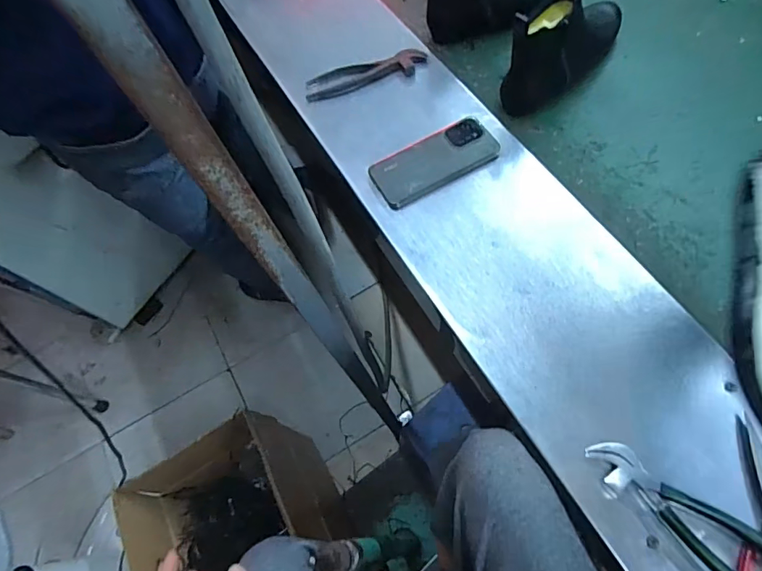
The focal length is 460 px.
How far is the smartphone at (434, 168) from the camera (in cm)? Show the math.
Opposite edges: (379, 192), (492, 134)
Actual span parallel to the image plane ~ 17.4 cm
Apparent span = sqrt((492 - 379)**2 + (192 - 134)**2) = 127 px
Distance from the camera = focal length * actual span / apparent span = 460 * 17.4 / 127 = 63.0 cm
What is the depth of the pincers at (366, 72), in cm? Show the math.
Opposite edges: (306, 92), (428, 57)
Actual span parallel to the image plane ~ 19.6 cm
Apparent span = sqrt((428 - 306)**2 + (92 - 57)**2) = 127 px
Distance from the camera = focal length * actual span / apparent span = 460 * 19.6 / 127 = 71.0 cm
